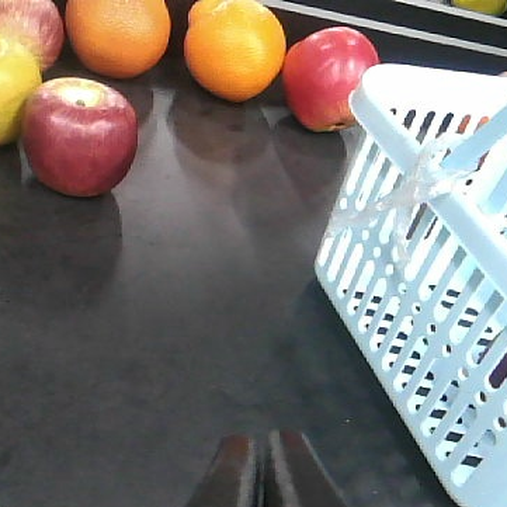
With respect to the picture, does the red apple near x=80, y=129 head down or up to reach the orange near x=118, y=35?
up
Is the 6 inches finger gap too small to fit the red apple near x=80, y=129? Write 1 for yes and 0 for no.
0
